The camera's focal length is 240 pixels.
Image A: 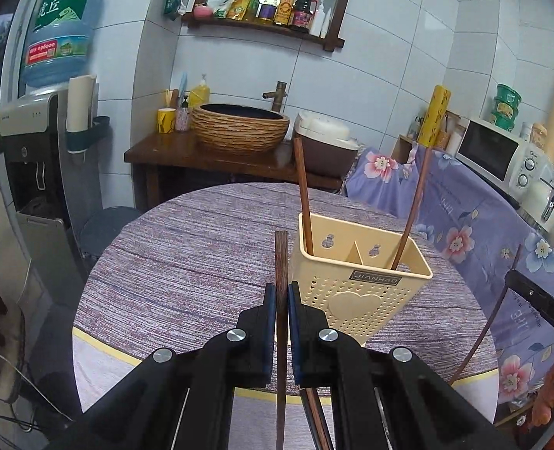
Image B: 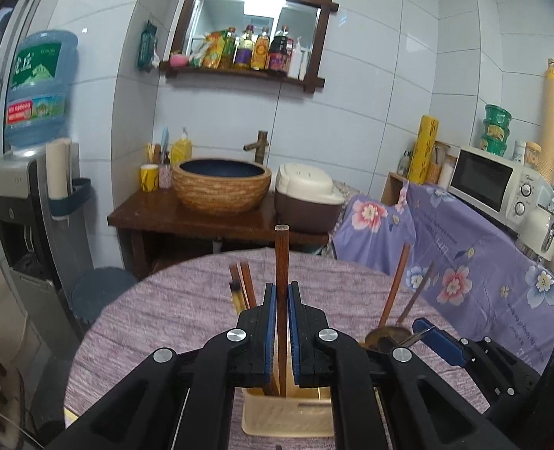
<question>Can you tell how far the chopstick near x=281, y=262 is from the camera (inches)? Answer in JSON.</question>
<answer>{"estimate_in": 4.4}</answer>
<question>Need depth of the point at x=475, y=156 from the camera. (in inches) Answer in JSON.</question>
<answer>{"estimate_in": 28.4}</answer>
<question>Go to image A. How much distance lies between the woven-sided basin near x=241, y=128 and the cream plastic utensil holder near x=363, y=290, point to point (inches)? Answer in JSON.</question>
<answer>{"estimate_in": 26.2}</answer>
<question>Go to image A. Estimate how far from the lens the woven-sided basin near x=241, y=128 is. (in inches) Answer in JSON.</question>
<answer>{"estimate_in": 28.4}</answer>
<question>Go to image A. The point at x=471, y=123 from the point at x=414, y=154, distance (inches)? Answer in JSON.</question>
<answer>{"estimate_in": 14.4}</answer>
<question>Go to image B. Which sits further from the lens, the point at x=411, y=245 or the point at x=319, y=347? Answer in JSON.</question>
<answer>{"estimate": "point at x=411, y=245"}</answer>
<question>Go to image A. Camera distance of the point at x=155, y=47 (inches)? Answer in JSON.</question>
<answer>{"estimate_in": 25.0}</answer>
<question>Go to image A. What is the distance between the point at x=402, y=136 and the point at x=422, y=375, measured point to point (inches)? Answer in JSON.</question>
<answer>{"estimate_in": 56.4}</answer>
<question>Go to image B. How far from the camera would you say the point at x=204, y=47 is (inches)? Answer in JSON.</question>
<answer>{"estimate_in": 31.0}</answer>
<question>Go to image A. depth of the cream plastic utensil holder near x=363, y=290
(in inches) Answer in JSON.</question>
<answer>{"estimate_in": 8.3}</answer>
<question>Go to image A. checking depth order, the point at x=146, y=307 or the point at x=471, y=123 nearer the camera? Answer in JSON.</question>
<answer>{"estimate": "point at x=146, y=307"}</answer>
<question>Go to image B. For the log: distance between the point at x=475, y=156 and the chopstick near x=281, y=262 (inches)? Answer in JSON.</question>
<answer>{"estimate_in": 42.9}</answer>
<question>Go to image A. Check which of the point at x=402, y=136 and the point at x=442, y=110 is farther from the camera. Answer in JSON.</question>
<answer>{"estimate": "point at x=402, y=136"}</answer>
